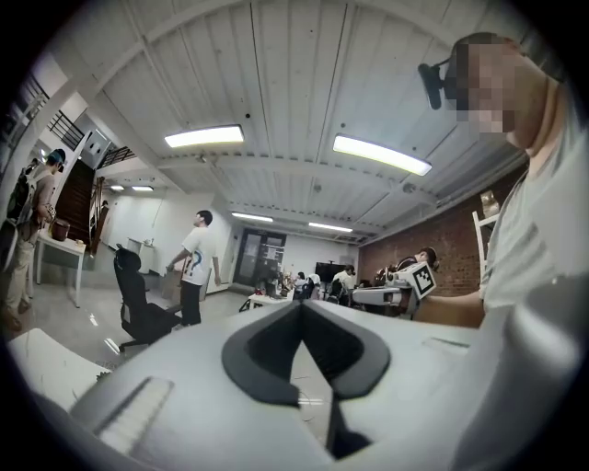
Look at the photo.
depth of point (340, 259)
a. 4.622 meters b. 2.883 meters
a
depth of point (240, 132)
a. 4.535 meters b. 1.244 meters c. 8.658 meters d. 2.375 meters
b
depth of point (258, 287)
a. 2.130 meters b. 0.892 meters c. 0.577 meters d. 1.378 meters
a
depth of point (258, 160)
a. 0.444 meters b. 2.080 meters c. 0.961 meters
b
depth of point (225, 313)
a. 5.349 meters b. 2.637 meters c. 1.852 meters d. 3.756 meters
b
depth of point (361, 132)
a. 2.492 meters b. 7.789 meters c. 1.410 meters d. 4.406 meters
c
